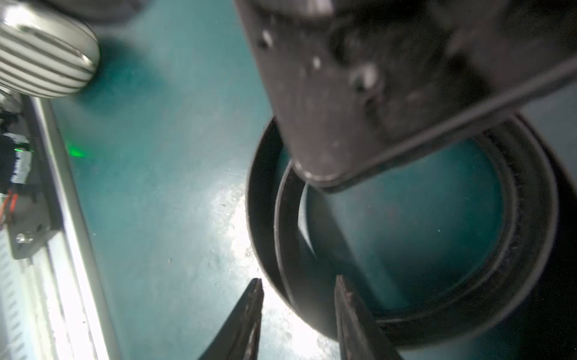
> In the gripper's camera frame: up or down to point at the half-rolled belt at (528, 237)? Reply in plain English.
I'd say up.
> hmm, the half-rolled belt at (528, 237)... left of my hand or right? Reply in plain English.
It's right for the half-rolled belt at (528, 237).
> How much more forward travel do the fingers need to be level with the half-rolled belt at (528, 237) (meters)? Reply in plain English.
That'd be 0.021m.
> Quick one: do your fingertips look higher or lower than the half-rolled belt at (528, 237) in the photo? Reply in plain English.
The fingertips are lower in the photo.
